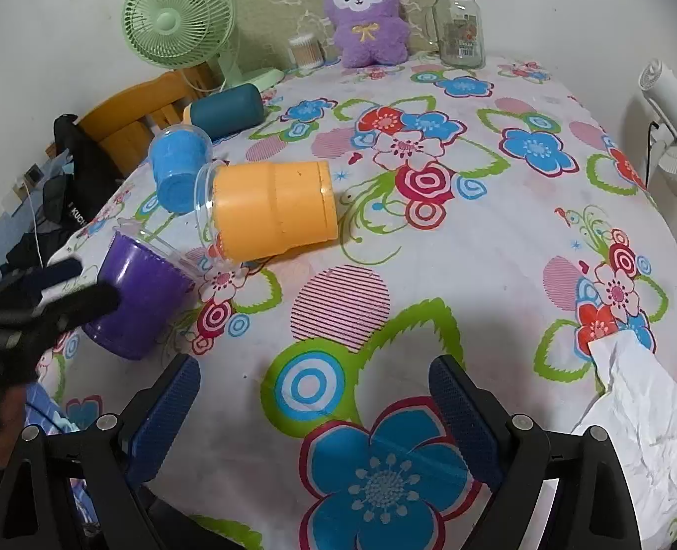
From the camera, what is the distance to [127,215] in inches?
13.02

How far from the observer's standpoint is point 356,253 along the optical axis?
0.653 feet

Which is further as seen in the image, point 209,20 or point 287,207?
point 209,20

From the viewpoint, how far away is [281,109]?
40.0 centimetres

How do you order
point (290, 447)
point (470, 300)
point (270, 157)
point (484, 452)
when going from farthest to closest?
point (270, 157) > point (470, 300) > point (290, 447) > point (484, 452)

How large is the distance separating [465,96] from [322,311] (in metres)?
0.325

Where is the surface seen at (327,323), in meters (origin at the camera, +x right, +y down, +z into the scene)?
(-0.006, 0.028, 0.173)

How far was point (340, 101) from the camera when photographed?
366mm

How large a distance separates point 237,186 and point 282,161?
145 mm

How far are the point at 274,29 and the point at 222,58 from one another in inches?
5.49

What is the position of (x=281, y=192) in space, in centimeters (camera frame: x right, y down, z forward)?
(-3.3, -4.8, 16.9)

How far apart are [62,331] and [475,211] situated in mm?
256

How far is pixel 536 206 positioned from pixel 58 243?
1.133m

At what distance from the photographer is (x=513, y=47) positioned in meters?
0.415

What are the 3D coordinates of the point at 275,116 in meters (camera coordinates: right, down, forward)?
(-0.086, -0.226, 0.387)

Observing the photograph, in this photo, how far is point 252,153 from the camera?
1.063 feet

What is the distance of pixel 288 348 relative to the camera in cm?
16.9

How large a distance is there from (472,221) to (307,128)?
0.760 ft

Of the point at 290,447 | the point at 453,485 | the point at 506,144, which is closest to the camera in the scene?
the point at 453,485

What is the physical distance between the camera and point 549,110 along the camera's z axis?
26.8 centimetres

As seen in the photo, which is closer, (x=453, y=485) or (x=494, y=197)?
(x=453, y=485)

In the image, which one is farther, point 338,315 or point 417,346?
point 338,315

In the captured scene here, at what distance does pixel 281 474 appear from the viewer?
4.94 inches
